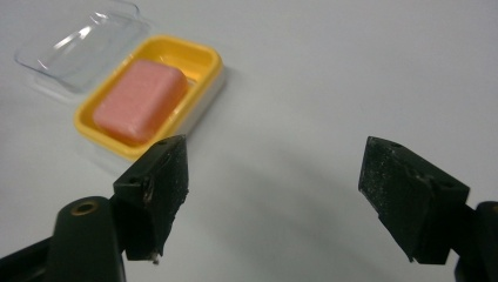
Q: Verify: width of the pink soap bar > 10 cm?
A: No.
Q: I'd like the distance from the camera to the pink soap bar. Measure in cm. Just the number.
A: 21.5
